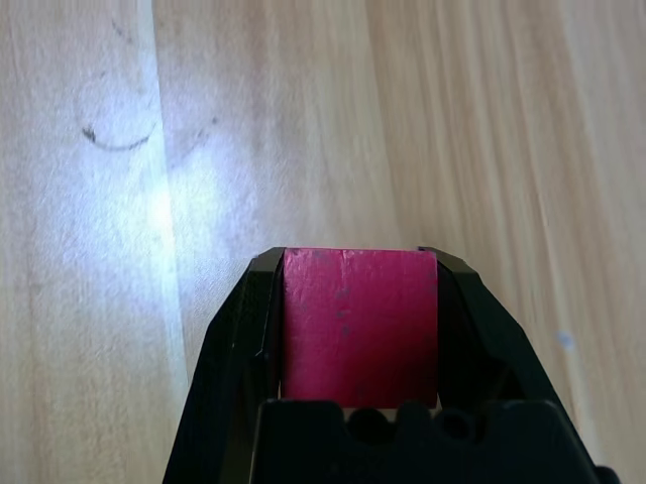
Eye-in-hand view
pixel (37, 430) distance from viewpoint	127 millimetres
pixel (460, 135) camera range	155 millimetres
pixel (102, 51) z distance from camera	149 millimetres
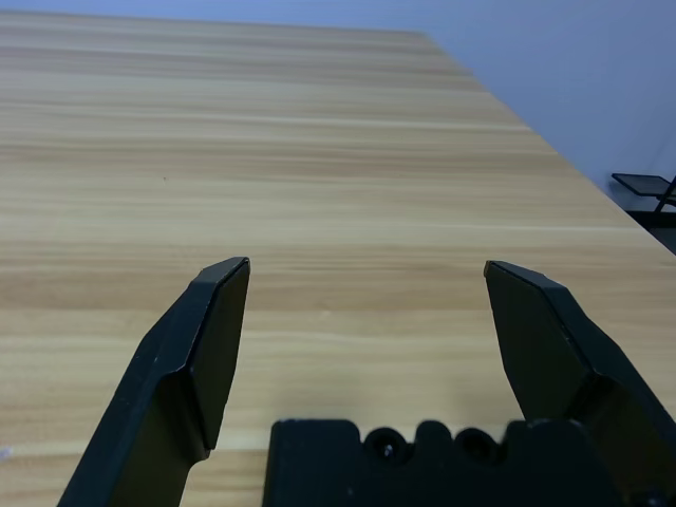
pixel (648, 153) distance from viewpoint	904 millimetres
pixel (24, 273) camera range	244 millimetres
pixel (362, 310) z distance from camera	233 millimetres
